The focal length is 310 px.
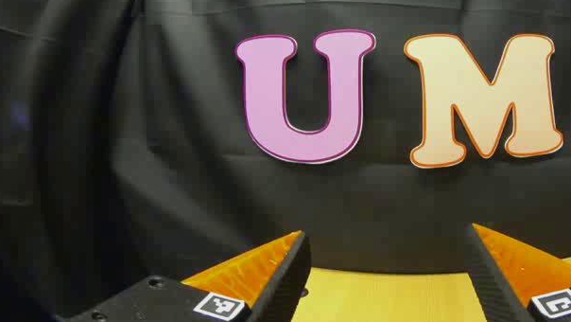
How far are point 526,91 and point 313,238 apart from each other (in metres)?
0.585

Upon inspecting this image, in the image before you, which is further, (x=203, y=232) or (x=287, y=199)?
(x=203, y=232)

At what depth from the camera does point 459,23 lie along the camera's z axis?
467 millimetres

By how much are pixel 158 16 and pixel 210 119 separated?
37.9 cm

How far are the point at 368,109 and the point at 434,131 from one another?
140mm

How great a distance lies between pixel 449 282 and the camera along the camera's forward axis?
55.8 cm

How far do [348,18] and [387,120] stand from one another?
0.830 ft

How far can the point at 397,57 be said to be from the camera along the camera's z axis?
1.712 feet

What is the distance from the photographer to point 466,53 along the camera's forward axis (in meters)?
0.472

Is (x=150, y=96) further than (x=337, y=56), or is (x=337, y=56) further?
(x=150, y=96)

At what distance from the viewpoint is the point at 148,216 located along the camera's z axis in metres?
0.745

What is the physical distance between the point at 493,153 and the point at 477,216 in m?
0.160

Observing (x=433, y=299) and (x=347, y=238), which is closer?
(x=433, y=299)

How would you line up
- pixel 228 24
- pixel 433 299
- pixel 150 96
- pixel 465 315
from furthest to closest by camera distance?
pixel 150 96
pixel 228 24
pixel 433 299
pixel 465 315

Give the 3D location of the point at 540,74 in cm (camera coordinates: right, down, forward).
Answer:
(50.6, -18.1, 42.4)

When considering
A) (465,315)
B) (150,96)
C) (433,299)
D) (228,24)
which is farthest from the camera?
(150,96)

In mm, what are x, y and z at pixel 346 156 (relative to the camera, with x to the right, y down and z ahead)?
(121, -9, 597)

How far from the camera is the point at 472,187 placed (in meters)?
0.530

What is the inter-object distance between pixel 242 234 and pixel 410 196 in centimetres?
40.7

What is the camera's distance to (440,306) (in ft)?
1.584

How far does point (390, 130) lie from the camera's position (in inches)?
21.86

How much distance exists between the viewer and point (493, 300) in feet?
0.277

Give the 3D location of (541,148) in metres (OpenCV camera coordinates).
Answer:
(0.513, -0.003, 0.459)
